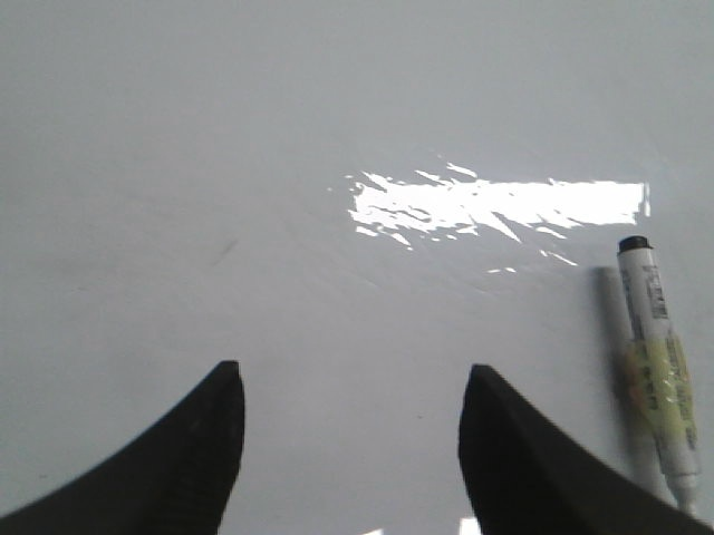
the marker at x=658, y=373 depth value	243mm
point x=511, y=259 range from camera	273mm
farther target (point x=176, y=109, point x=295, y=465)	point x=176, y=109
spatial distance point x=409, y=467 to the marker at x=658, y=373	116mm
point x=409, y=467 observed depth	240mm
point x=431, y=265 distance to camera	270mm
